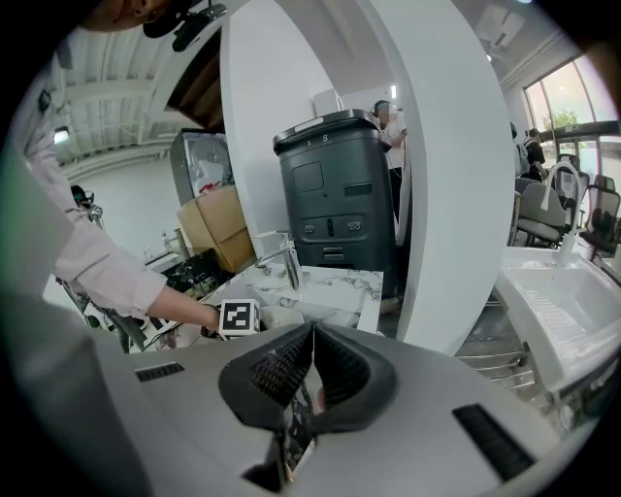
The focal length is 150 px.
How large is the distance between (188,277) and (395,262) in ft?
3.700

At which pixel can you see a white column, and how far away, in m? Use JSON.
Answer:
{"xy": [441, 165], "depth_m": 0.207}

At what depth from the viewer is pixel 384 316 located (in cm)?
77.7

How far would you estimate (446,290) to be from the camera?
28.6 centimetres

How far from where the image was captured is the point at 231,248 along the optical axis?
81.2 cm

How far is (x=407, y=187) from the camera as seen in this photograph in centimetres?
83.4

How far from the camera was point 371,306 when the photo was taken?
258mm

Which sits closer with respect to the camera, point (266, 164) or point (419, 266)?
point (419, 266)

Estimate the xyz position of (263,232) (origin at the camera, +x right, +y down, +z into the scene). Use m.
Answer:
(-0.312, -0.106, 0.884)

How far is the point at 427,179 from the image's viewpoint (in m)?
0.230

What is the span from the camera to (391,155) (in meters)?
1.177

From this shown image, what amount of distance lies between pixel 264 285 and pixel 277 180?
0.774 meters

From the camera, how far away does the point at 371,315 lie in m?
0.236

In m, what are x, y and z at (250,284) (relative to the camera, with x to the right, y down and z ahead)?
(-0.219, 0.124, 0.483)

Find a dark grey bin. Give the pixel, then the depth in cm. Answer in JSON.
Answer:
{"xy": [335, 199], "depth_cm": 64.9}

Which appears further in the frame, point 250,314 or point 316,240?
point 316,240

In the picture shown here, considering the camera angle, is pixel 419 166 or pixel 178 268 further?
pixel 178 268

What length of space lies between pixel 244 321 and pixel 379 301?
0.259 meters

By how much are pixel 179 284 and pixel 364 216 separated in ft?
3.223
